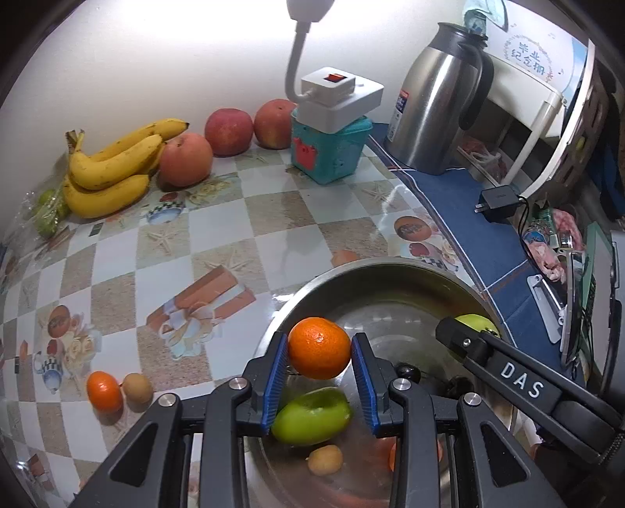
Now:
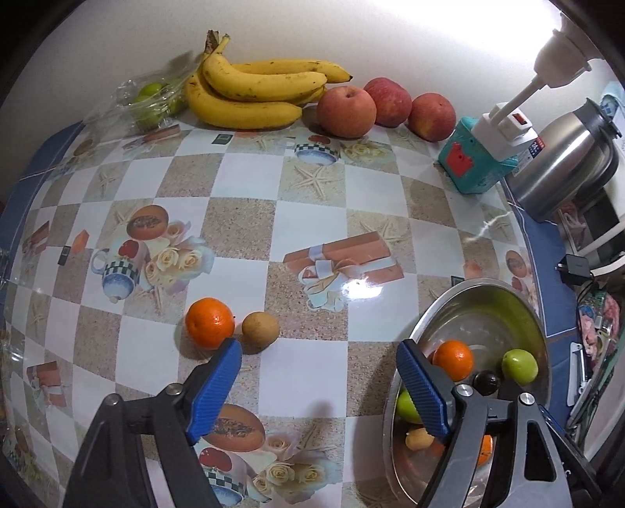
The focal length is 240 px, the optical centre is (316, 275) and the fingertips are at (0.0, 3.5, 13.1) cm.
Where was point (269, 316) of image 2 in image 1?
[139, 375]
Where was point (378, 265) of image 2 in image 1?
[227, 297]
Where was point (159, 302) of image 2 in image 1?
[78, 384]
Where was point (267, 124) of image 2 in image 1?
[124, 201]
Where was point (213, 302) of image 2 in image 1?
[98, 373]
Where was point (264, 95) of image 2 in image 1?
[114, 178]
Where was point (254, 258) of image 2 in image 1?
[126, 328]
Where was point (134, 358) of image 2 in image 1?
[76, 434]
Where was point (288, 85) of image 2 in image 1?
[129, 160]
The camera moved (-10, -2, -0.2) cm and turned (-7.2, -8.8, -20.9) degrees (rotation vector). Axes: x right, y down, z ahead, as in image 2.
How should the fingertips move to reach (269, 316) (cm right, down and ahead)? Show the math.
Same point in image 1: (139, 375)
Lens distortion: too large to triangulate
Depth ≈ 16.4 cm
Right of the camera = (x - centre x) × depth / focal length = (269 - 316) × 16.4 / 240 = -3.2 cm
Down from the camera = (y - centre y) × depth / focal length = (316 - 275) × 16.4 / 240 = 2.8 cm
Offset = (right, down, depth) - fingertips = (-3.2, 2.8, 16.4) - (0.0, 3.5, 13.1) = (-3.2, -0.7, 3.3) cm
Is that point where the fingertips would close? no
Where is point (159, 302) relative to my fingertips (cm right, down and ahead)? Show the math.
Same point in image 1: (78, 384)
Lens distortion: too large to triangulate
Depth ≈ 17.2 cm
Right of the camera ≈ -13.4 cm
Down from the camera ≈ 2.3 cm
Offset = (right, down, depth) - fingertips = (-13.4, 2.3, 17.2) - (0.0, 3.5, 13.1) = (-13.4, -1.2, 4.1) cm
Is that point where the fingertips would close? no
